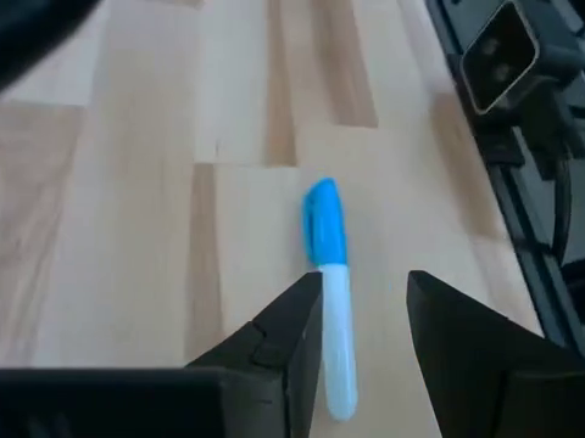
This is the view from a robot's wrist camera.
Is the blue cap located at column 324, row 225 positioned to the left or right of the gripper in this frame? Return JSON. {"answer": "left"}
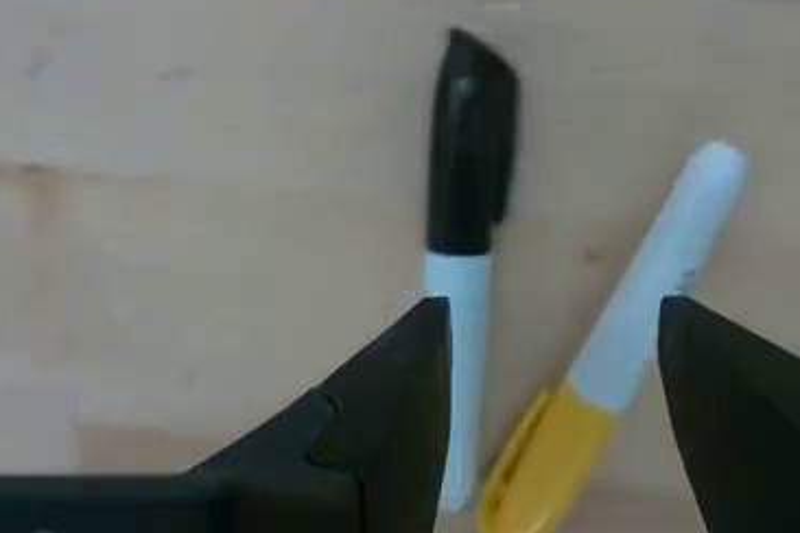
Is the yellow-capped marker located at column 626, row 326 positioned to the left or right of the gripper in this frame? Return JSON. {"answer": "right"}
